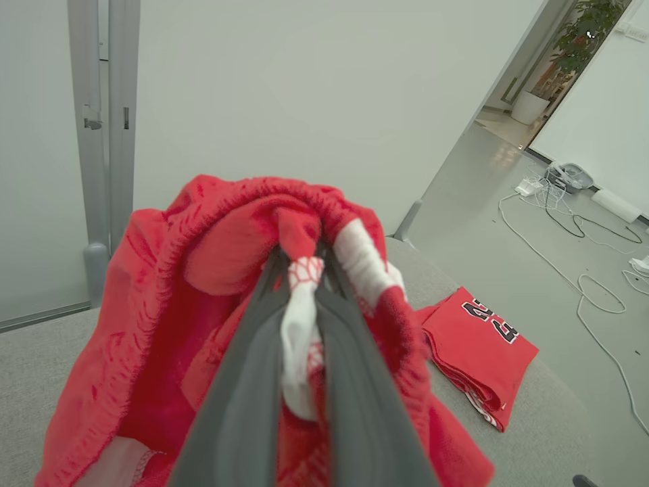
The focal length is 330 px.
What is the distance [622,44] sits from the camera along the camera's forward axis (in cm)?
275.7

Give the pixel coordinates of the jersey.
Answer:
[481,345]

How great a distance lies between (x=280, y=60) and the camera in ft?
1.791

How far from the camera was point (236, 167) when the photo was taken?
0.641 meters

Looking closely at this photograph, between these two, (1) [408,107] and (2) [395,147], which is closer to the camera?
(1) [408,107]

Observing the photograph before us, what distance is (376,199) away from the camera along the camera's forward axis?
40.50 inches

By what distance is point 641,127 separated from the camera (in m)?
2.754

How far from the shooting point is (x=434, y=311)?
0.526m

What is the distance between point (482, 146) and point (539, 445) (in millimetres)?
3114

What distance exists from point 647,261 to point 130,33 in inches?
112.25

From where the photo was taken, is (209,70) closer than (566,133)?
Yes

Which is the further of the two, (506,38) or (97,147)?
(506,38)

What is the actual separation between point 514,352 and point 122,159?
2.246 ft

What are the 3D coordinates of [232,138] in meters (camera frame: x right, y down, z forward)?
(-0.171, -0.195, 0.592)

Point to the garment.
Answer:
(156,318)

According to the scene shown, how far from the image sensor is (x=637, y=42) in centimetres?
267.9

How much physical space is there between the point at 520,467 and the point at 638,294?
199.4 cm

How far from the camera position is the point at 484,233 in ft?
5.756

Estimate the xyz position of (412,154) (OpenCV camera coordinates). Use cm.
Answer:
(25.6, -26.0, 98.0)
